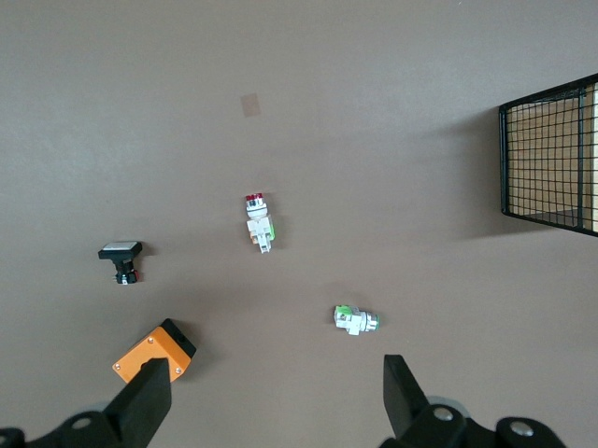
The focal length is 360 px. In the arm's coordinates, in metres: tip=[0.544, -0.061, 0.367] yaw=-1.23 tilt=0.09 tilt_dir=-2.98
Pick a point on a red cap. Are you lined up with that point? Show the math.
Red cap: at (252, 197)
Going straight down, the gripper lands at: (299, 224)
Offset right in the image ~ -0.064 m
Offset up in the image ~ 0.043 m
Image right, in the arm's axes = (cos(yaw), sin(yaw)) = (cos(-1.23), sin(-1.23)) = (0.334, -0.942)
Image up, in the arm's axes = (-sin(yaw), cos(yaw)) = (0.942, 0.334)
Move = offset right * image right + offset up * image up = -0.064 * (0.334, -0.942) + 0.043 * (0.942, 0.334) = (0.019, 0.075) m
New position = tip + move = (0.544, -0.061) + (0.019, 0.075) = (0.563, 0.014) m
Distance to move = sqrt(0.019**2 + 0.075**2) = 0.077 m
Lined up (within 0.02 m)? 0.077 >= 0.02, so no
